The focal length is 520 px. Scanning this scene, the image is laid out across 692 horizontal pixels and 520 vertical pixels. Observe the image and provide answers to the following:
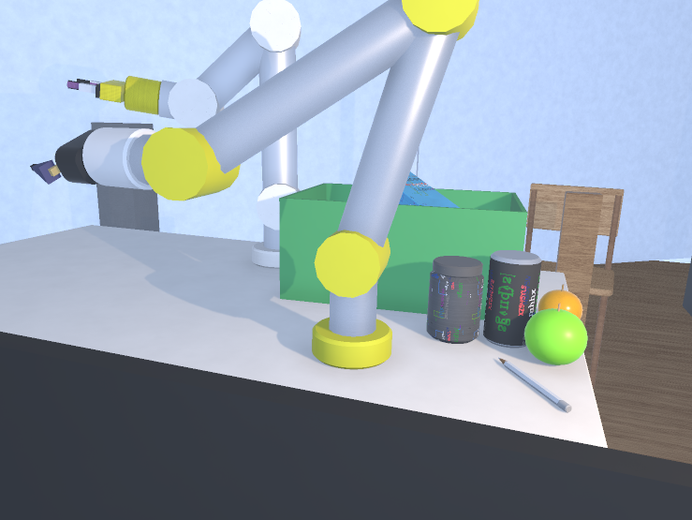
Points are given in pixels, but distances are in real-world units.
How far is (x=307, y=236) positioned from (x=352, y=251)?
0.255 m

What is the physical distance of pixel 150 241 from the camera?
50.61 inches

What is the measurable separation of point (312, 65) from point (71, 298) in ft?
1.909

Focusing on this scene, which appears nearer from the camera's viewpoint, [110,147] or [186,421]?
[186,421]

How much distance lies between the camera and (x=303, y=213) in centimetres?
83.5

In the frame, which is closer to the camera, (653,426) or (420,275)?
(420,275)

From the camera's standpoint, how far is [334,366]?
0.634 meters

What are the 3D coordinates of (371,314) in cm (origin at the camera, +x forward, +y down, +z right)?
(64.3, 6.7, 3.1)

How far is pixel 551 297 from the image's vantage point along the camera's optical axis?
2.500 ft

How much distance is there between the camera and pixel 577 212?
76.65 inches

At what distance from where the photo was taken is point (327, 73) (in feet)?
1.790

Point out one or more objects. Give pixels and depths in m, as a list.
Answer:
- pencil (537, 386): 0.586 m
- can (510, 296): 0.685 m
- jar (455, 299): 0.692 m

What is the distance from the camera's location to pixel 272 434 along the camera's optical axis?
309 millimetres

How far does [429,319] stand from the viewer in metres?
0.728

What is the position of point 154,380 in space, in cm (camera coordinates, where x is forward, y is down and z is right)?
(33.0, 7.6, -12.1)

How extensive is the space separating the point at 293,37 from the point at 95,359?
2.567ft

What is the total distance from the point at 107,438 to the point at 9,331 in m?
0.472

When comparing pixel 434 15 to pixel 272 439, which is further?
pixel 434 15
